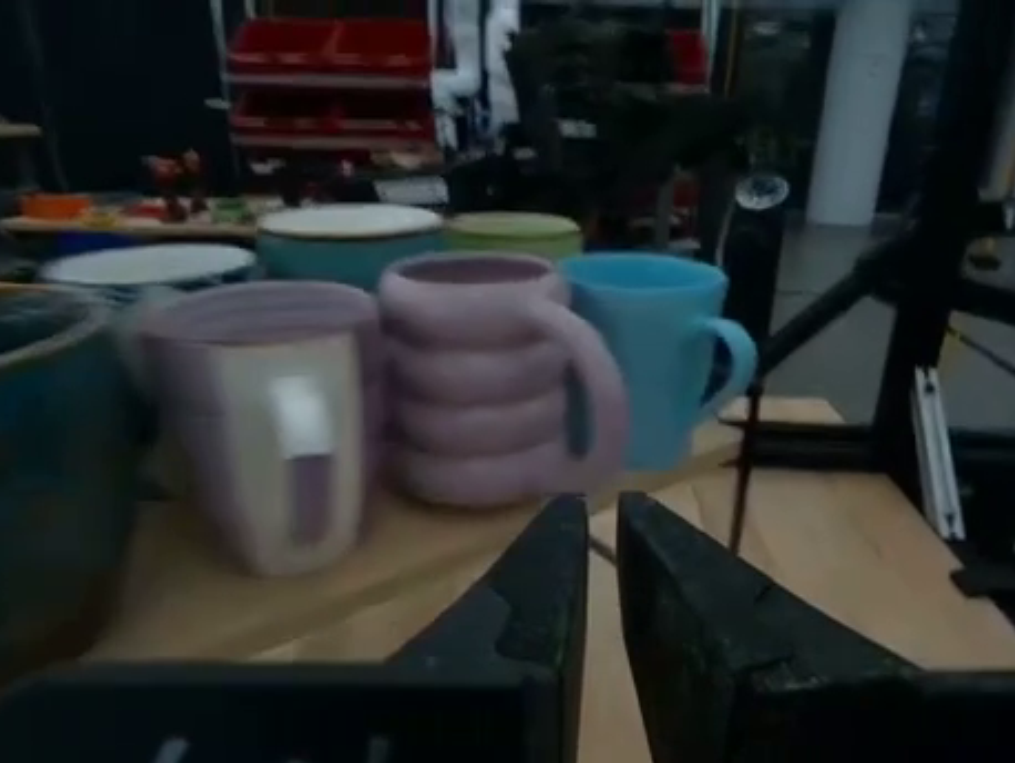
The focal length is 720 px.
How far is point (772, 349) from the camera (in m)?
0.64
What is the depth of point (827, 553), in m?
0.56
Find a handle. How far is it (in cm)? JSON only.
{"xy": [564, 324], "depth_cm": 28.4}
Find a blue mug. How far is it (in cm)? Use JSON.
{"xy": [646, 298], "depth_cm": 32.7}
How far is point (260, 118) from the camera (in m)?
3.73
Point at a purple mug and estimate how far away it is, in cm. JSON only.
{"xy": [262, 351], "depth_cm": 23.3}
